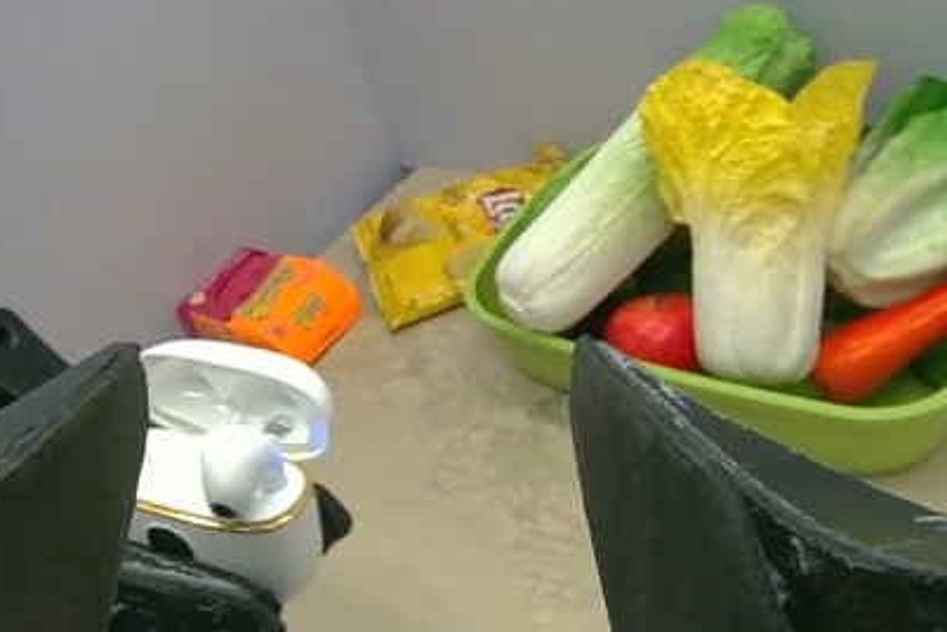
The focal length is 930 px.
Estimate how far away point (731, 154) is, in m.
0.556
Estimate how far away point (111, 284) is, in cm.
86.4
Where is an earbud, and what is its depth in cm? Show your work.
Position in the image: (241, 461)
Endpoints: (242, 425), (242, 517)
Span in the image = 517 - 425 = 92 px
Physical span ≈ 1.8 cm
Distance = focal length · physical span / span in the image = 930 · 1.8 / 92 = 18.2 cm
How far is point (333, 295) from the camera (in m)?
0.861
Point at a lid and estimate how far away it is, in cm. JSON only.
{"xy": [206, 383], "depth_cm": 20.6}
